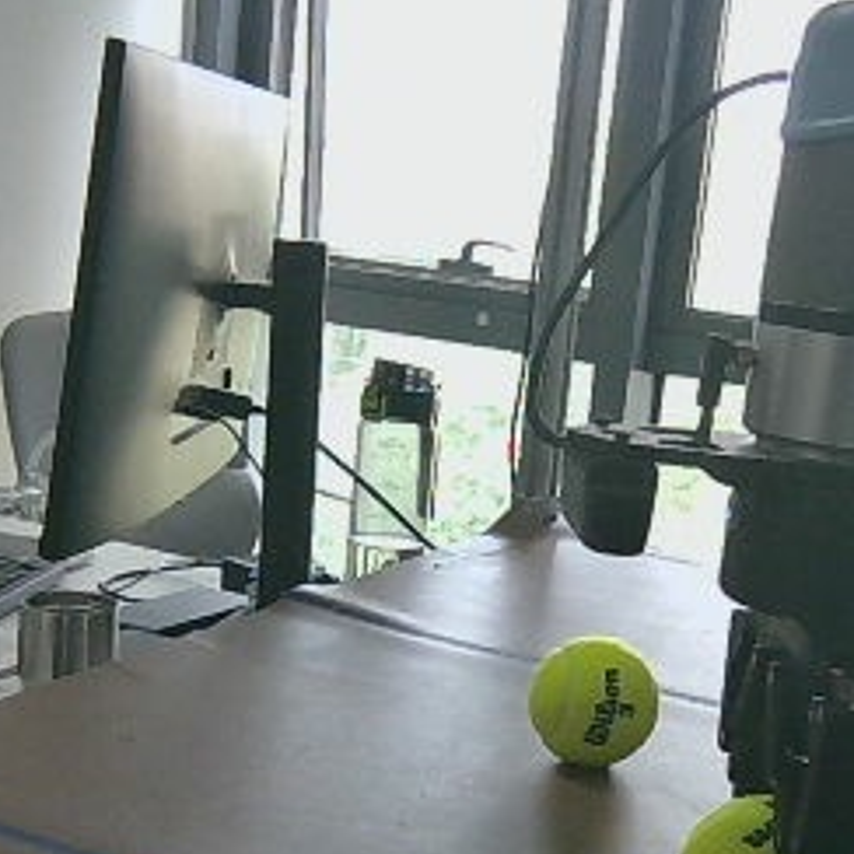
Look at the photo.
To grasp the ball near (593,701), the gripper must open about 6.4 cm.
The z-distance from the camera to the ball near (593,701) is 82.1 cm.
